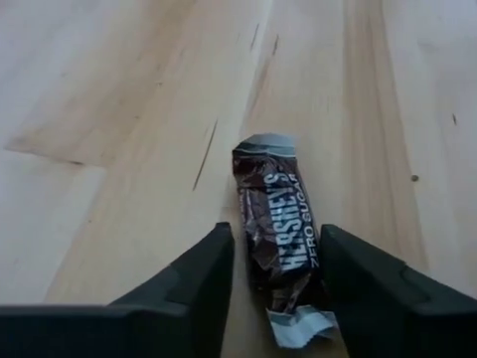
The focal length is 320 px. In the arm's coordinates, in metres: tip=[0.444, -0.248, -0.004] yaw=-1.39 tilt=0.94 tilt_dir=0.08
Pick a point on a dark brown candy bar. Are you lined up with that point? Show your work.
Dark brown candy bar: at (277, 224)
Spot straight below the gripper: (278, 238)
Error right in the image ≈ -0.004 m
Error up in the image ≈ -0.003 m
Image right, in the arm's axes = (cos(yaw), sin(yaw)) = (cos(-1.39), sin(-1.39)) = (0.180, -0.984)
Image up, in the arm's axes = (-sin(yaw), cos(yaw)) = (0.984, 0.180)
Move = error right × image right + error up × image up = -0.004 × (0.180, -0.984) + (-0.003) × (0.984, 0.180) = (-0.004, 0.003) m
Target = tip + move = (0.444, -0.248) + (-0.004, 0.003) = (0.440, -0.245) m
Length of the move = √((-0.004)² + 0.003²) = 0.005 m
Lined up (within 0.02 m)? 0.005 < 0.02, so yes
